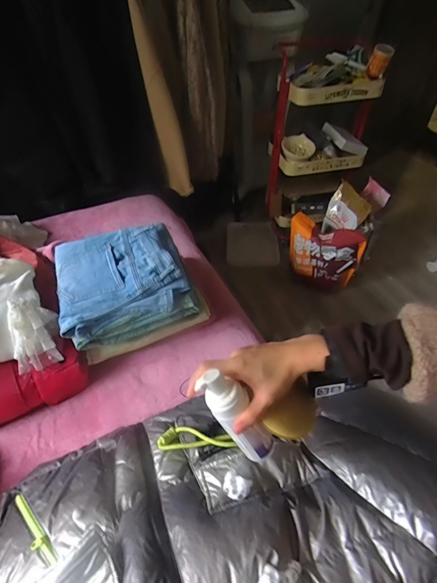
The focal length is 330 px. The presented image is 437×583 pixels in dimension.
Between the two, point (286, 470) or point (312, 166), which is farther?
point (312, 166)

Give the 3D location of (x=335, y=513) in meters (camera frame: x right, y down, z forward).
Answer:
(0.152, 0.288, 0.423)

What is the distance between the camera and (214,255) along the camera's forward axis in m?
1.658

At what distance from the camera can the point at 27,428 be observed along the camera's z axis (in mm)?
645

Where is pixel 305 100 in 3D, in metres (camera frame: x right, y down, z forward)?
(0.349, -0.761, 1.300)

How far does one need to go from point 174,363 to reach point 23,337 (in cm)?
30.5

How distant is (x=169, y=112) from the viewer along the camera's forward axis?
119.2 cm

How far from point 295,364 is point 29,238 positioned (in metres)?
0.962

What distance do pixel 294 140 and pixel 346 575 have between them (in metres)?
1.475

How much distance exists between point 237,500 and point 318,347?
23.6 cm

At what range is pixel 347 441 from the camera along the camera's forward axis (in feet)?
1.677

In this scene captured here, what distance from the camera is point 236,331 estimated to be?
80.9cm

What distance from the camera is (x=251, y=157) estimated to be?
5.815 feet

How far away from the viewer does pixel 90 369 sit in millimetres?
720

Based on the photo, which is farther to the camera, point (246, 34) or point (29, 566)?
point (246, 34)

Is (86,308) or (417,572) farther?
(86,308)

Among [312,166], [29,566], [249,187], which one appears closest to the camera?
[29,566]

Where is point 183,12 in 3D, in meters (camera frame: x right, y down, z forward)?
(-0.115, -0.916, 1.069)

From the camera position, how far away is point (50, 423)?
0.654m

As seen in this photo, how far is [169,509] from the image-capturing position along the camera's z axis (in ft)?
1.423

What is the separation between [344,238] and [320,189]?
39.3cm

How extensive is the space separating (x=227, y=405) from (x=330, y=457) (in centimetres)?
23.6

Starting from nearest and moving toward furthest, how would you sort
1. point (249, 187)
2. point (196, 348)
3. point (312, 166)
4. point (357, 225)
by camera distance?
point (196, 348) → point (357, 225) → point (312, 166) → point (249, 187)
